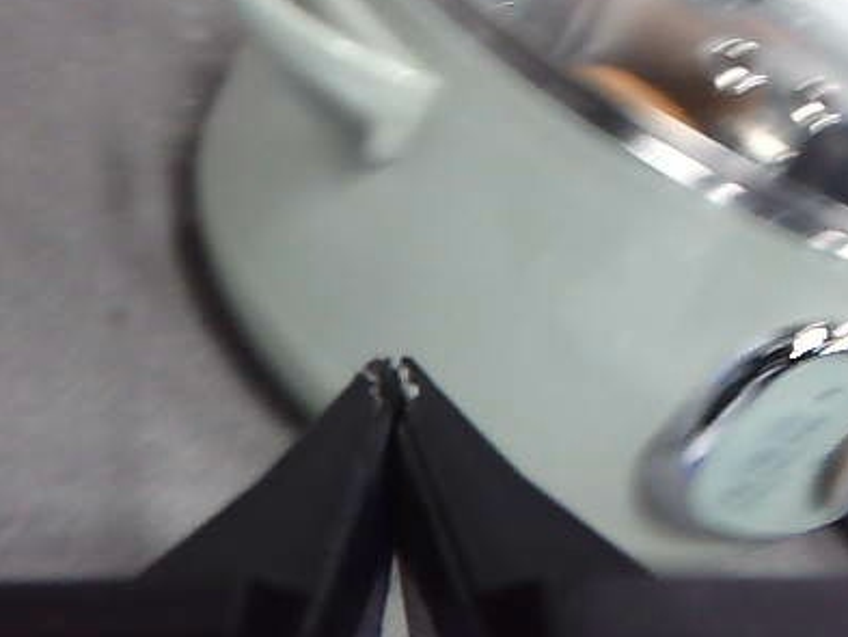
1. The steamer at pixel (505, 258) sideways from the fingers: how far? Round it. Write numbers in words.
right by three centimetres
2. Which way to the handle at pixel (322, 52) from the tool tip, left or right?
left
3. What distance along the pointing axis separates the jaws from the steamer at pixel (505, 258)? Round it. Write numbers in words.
nine centimetres
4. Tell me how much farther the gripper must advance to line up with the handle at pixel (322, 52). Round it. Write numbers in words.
ten centimetres
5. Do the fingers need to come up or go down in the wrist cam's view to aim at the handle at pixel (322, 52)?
up
